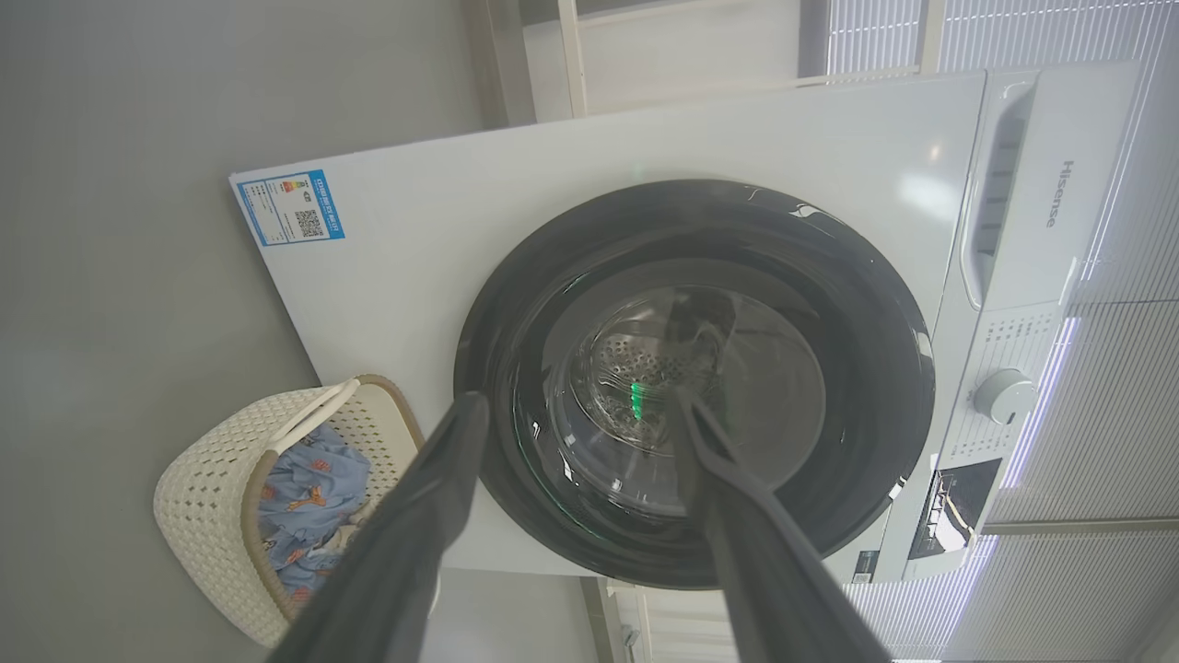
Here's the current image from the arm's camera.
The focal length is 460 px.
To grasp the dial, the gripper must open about 5.1 centimeters.
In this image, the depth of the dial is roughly 41.2 centimeters.
